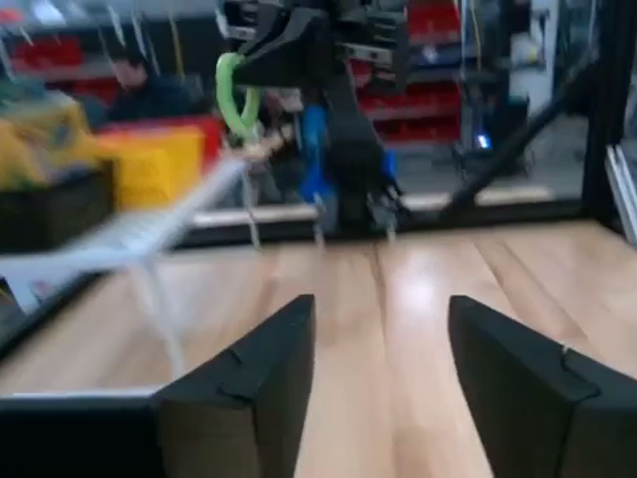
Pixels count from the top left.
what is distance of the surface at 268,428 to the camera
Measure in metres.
0.067 m.
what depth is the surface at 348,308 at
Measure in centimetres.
47.2 cm.
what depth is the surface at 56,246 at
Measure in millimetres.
330 mm.
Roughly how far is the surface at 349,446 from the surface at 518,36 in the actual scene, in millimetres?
3994 mm.
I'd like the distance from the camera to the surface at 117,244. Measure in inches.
13.2 in.
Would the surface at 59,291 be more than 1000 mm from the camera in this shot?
No.
